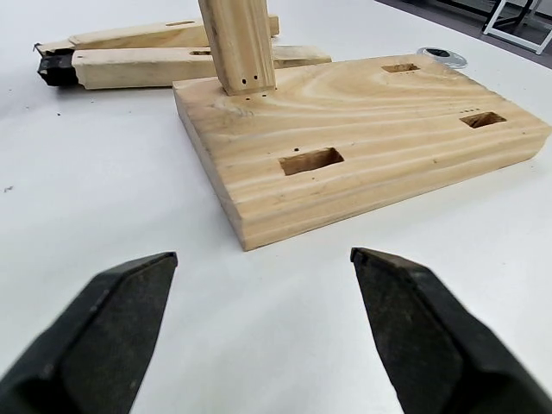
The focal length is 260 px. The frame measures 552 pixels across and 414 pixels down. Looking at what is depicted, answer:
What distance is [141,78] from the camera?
9.93 inches

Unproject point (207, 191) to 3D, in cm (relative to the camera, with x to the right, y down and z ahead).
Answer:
(-4.5, -2.4, 17.8)

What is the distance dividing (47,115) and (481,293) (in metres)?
0.35

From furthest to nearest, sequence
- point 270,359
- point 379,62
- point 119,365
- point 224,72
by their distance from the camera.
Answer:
1. point 379,62
2. point 224,72
3. point 270,359
4. point 119,365

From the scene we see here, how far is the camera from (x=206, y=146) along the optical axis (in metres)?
0.17

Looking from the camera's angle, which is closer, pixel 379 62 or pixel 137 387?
pixel 137 387

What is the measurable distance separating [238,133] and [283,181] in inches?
2.10

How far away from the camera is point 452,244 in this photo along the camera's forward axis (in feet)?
0.54

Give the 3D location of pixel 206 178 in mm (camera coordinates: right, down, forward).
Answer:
(-47, -35, 186)

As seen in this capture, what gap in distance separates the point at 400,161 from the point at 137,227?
0.553 feet

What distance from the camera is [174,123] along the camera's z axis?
0.746 ft

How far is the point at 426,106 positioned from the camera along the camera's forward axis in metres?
0.21

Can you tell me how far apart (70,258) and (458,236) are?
233 mm

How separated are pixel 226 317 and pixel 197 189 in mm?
92

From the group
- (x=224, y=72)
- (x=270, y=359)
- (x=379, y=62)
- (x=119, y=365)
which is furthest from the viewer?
(x=379, y=62)

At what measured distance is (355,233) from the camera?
16.5cm

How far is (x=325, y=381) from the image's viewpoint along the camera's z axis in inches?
4.48

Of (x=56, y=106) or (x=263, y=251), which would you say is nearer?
(x=263, y=251)

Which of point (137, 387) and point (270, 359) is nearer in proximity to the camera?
point (137, 387)

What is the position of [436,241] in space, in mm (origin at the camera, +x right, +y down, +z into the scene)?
(103, 10, 165)

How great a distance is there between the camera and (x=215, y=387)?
0.11 m

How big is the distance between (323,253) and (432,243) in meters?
0.07

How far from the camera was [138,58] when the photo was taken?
24.8 cm
